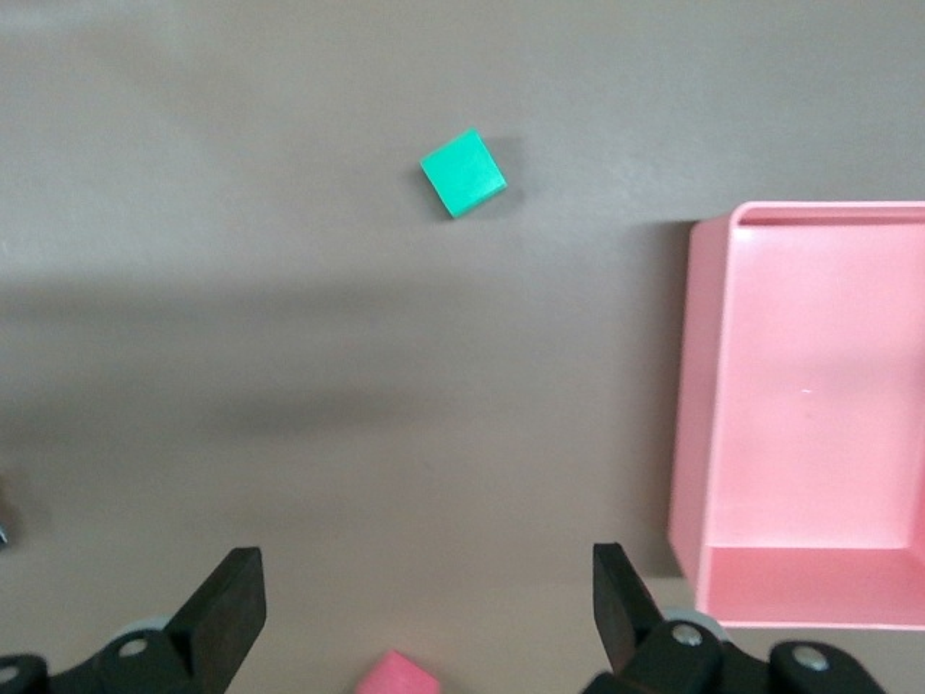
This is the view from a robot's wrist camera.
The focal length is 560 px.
the green cube distance to camera = 42.0 centimetres
the green cube width (real) = 5.0 centimetres
